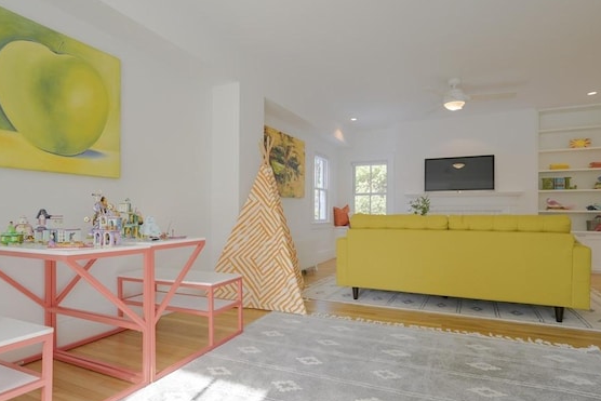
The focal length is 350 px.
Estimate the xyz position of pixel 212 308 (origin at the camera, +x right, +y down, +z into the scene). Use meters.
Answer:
(-0.57, 0.71, 2.24)

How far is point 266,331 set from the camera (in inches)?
101

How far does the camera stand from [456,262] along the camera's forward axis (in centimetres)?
313

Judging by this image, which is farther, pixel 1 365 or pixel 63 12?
pixel 63 12

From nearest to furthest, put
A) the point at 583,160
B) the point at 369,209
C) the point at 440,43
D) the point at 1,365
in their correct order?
the point at 1,365 < the point at 440,43 < the point at 583,160 < the point at 369,209

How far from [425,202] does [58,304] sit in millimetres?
5338

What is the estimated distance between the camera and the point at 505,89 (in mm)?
4807

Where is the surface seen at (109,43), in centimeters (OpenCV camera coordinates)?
(-141, -116, 262)

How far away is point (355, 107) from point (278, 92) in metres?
1.75

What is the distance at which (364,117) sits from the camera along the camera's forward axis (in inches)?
245

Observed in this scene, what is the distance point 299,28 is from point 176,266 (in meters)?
2.45

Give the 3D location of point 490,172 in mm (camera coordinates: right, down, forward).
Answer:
(3254, -475, 5986)

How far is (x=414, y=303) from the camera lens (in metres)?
3.39

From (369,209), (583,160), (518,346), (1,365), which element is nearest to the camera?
(1,365)

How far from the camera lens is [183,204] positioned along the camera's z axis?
3.28 m

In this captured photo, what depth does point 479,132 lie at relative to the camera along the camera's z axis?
6.15 m

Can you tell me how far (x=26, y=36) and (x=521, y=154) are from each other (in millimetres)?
6514

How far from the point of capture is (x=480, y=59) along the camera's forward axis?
387 cm

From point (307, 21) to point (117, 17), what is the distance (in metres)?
1.50

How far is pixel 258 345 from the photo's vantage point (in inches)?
89.8

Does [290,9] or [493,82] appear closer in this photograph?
[290,9]

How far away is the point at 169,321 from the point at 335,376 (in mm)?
1611
